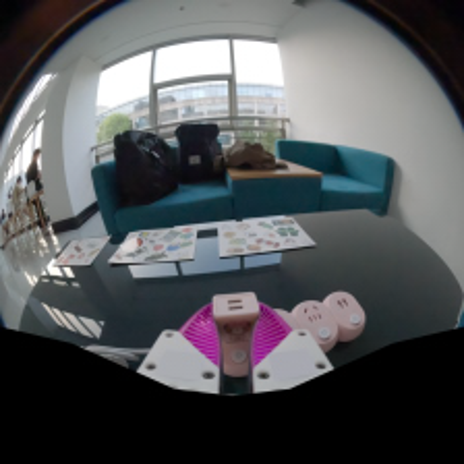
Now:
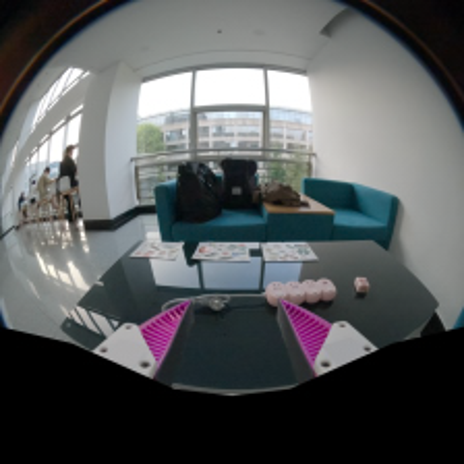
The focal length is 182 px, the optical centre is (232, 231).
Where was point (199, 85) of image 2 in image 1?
[160, 63]
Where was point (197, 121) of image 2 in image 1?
[159, 99]
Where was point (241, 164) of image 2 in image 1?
[198, 129]
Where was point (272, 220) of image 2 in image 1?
[239, 189]
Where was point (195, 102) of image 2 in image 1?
[155, 79]
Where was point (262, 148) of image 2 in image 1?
[229, 116]
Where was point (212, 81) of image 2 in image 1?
[173, 57]
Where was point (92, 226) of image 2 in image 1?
[59, 228]
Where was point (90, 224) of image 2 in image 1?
[57, 226]
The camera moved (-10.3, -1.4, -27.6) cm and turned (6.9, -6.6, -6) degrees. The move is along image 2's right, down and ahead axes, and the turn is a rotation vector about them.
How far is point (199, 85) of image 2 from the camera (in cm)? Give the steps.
In image 1: (160, 63)
Lens distortion: too large to triangulate
Depth ≈ 249.2 cm
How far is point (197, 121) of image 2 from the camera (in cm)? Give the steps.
In image 1: (159, 99)
Lens distortion: too large to triangulate
Depth ≈ 277.4 cm
